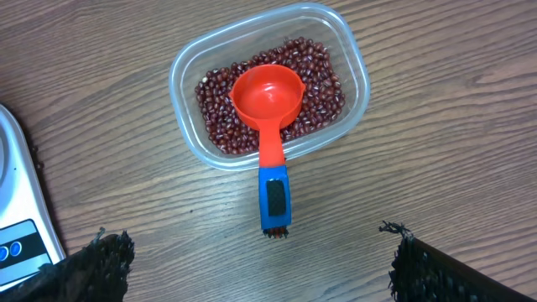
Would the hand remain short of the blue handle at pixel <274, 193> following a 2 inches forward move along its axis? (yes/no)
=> Yes.
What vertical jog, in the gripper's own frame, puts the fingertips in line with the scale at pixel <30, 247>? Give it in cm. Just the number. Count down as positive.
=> 13.4
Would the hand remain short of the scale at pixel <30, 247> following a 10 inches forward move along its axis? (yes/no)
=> No.
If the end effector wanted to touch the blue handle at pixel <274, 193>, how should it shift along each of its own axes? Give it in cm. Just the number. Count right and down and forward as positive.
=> [0.6, 4.1, 9.6]
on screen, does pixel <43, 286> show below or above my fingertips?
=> Below.
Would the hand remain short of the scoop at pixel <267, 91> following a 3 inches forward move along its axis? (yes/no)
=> Yes.
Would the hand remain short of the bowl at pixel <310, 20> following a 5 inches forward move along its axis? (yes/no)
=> Yes.
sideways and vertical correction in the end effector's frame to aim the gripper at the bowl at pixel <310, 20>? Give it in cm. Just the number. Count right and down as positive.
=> [3.7, -7.5]
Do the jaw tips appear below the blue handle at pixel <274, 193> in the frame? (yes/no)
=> Yes.
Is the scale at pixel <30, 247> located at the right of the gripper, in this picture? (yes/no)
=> No.
